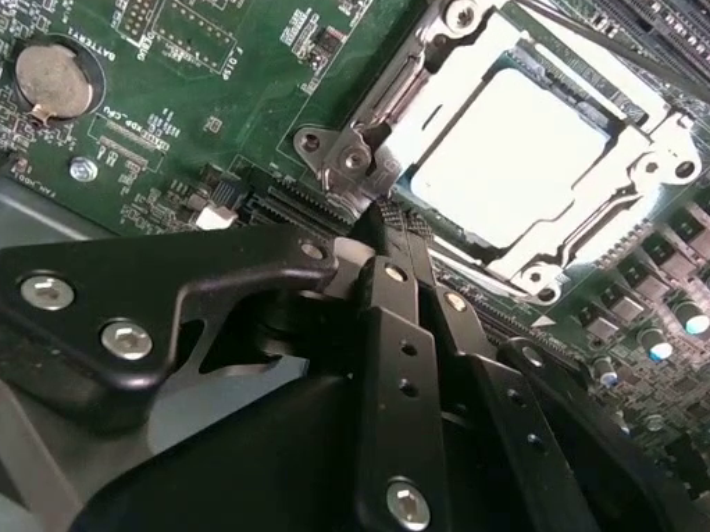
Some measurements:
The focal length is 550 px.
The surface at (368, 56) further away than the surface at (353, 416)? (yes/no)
yes
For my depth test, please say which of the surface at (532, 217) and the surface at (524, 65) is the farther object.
surface at (532, 217)
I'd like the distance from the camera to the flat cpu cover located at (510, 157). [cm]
15
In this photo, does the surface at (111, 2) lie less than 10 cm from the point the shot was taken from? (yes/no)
no
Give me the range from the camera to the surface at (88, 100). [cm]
15
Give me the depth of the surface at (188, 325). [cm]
9
